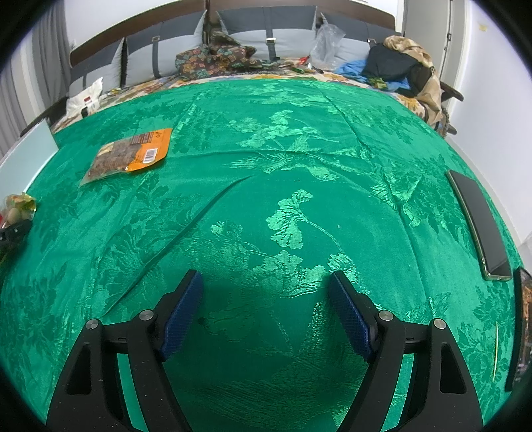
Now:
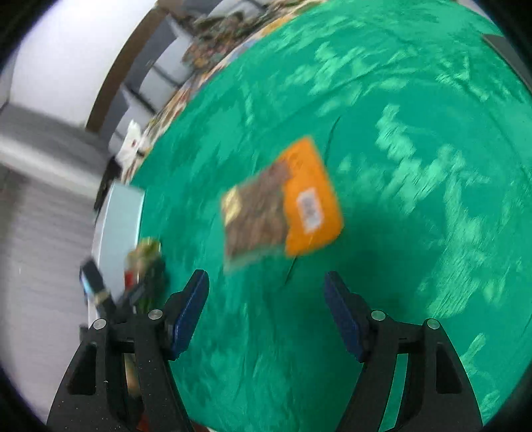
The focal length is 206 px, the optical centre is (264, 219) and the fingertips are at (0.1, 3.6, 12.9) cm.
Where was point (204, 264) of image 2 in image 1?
[56, 252]
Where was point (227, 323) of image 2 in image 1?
[48, 323]
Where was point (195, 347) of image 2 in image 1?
[20, 328]
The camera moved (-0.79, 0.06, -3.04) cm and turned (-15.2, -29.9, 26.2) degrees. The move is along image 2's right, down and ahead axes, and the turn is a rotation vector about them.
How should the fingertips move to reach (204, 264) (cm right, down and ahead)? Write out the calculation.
Same point in image 1: (56, 252)
Lens distortion: too large to triangulate
Depth ≈ 21.0 cm
Right of the camera ≈ -6.3 cm
Down from the camera ≈ 4.8 cm
From the fingertips = (right, down, depth) − fingertips = (-6.3, 4.8, 21.0) − (0.1, 3.6, 12.9) = (-6.4, 1.2, 8.1) cm
Would the fingertips close on that exact spot? no
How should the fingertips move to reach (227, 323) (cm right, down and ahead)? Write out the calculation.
Same point in image 1: (48, 323)
Lens distortion: too large to triangulate
Depth ≈ 16.7 cm
Right of the camera ≈ -3.3 cm
Down from the camera ≈ 9.4 cm
From the fingertips = (right, down, depth) − fingertips = (-3.3, 9.4, 16.7) − (0.1, 3.6, 12.9) = (-3.4, 5.8, 3.8) cm
Would the fingertips close on that exact spot? no
